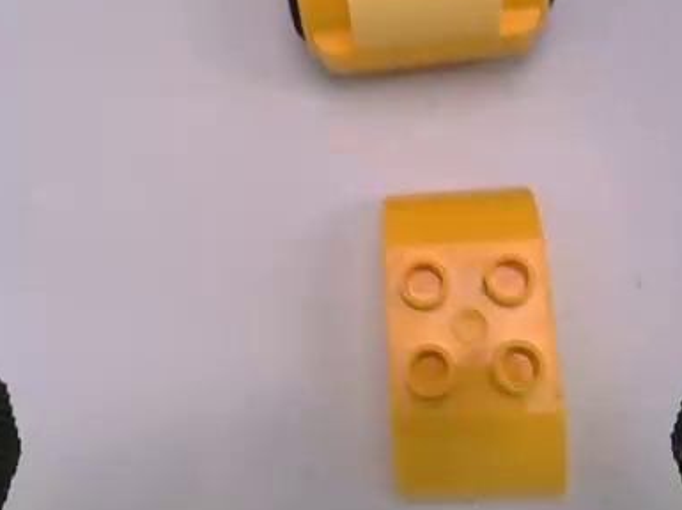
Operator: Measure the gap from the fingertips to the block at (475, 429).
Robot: 39 mm
